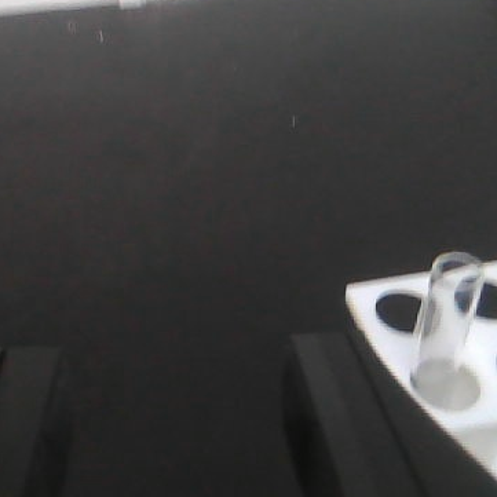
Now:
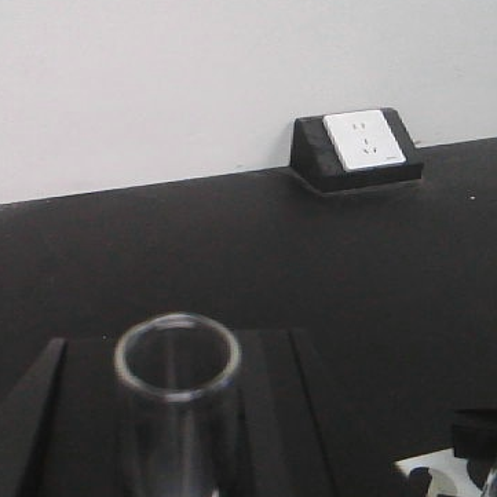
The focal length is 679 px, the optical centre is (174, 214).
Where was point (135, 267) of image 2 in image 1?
[326, 58]
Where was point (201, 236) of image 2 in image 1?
[403, 29]
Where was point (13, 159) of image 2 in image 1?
out of view
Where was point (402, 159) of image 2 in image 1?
out of view
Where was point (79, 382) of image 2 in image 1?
on the gripper
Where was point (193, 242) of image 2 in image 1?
[393, 35]
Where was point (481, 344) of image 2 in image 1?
out of view
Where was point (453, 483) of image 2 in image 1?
out of view
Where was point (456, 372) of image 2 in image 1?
out of view
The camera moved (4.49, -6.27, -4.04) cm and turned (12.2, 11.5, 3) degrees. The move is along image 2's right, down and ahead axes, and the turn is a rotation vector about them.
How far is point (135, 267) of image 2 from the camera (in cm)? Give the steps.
Same point in image 1: (326, 58)
Lens distortion: small
Corrected for the turn = (326, 58) rotated by (-12.2, -11.5, -3) degrees = (181, 204)
Parallax in y = 204 - 267 = -63 px
Pixels from centre = 204 - 214 = -10 px
Depth = (focal length · move down - pixels from centre · move ahead) / parallax = (679 · (-6.27) - (-10) · (-4.04)) / (-63) = (-4257.33 - 40.4) / (-63) = -4297.73 / (-63) = 68.2 cm
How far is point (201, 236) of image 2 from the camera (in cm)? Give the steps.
Same point in image 1: (403, 29)
Lens distortion: small
Corrected for the turn = (403, 29) rotated by (-12.2, -11.5, -3) degrees = (248, 176)
Parallax in y = 176 - 236 = -60 px
Pixels from centre = 176 - 214 = -38 px
Depth = (focal length · move down - pixels from centre · move ahead) / parallax = (679 · (-6.27) - (-38) · (-4.04)) / (-60) = (-4257.33 - 153.52) / (-60) = -4410.85 / (-60) = 73.5 cm
